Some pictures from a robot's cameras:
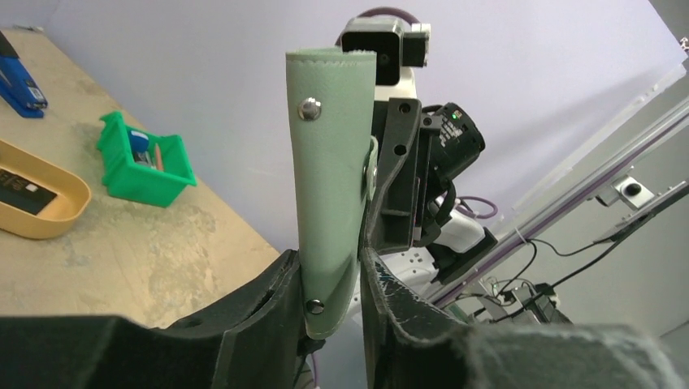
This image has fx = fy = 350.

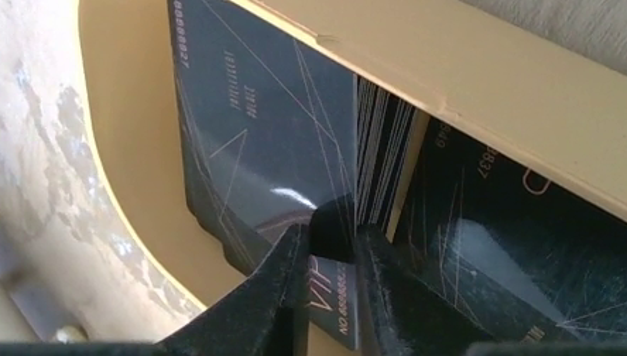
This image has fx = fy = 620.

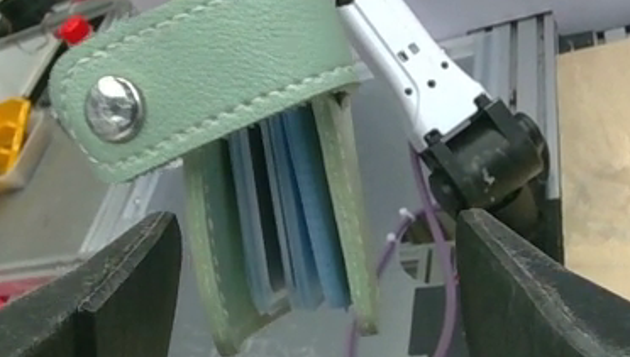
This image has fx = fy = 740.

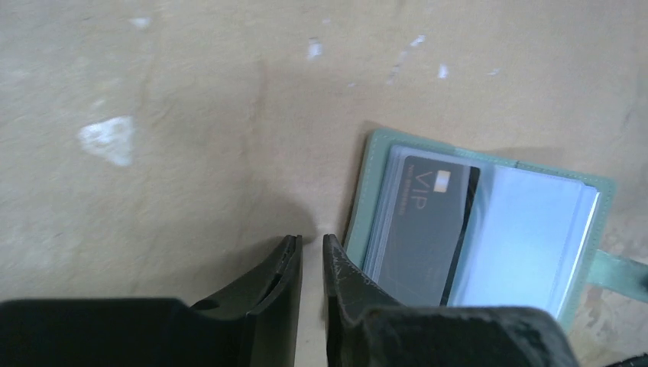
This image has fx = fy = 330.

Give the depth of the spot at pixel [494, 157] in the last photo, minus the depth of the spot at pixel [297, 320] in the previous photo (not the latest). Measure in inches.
-19.9 inches

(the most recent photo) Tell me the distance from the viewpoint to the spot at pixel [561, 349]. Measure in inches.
1.2 inches

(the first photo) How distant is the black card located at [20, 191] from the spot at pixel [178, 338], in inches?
22.9 inches

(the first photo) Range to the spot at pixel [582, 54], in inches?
28.4 inches

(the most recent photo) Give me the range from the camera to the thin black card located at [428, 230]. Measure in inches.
6.7 inches

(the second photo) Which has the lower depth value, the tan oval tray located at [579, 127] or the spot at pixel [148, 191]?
the tan oval tray located at [579, 127]

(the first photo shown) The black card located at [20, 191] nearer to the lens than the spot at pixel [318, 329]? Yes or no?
no

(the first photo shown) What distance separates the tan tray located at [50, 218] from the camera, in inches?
16.3 inches

